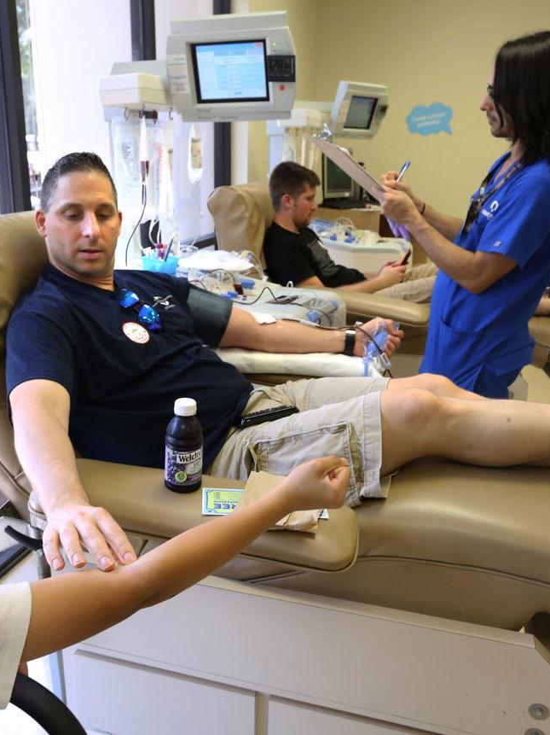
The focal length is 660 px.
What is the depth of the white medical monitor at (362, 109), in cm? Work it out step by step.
Edges: (331, 110), (387, 110)
Actual size ~ 29.1 cm
Size in pixels = 387 - 331 = 56 px
Depth = focal length * actual size / size in pixels = 660 * 29.1 / 56 = 343.0 cm
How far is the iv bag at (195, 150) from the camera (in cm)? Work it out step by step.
Edges: (196, 125), (195, 182)
Actual size ~ 21.7 cm
Size in pixels = sqrt((196 - 195)**2 + (182 - 125)**2) = 57 px
Depth = focal length * actual size / size in pixels = 660 * 21.7 / 57 = 251.3 cm
